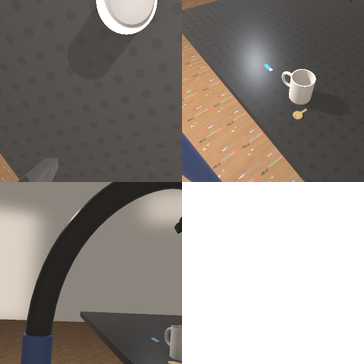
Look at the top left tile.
Q: How far should the end effector advance along its axis to be level with the mug near (126,6)? Measure in meters.
A: 0.271 m
Q: If I want the jaws centered on the mug near (126,6) vertically in the wrist view, how far up or down do I go? Measure in meters.
A: up: 0.065 m
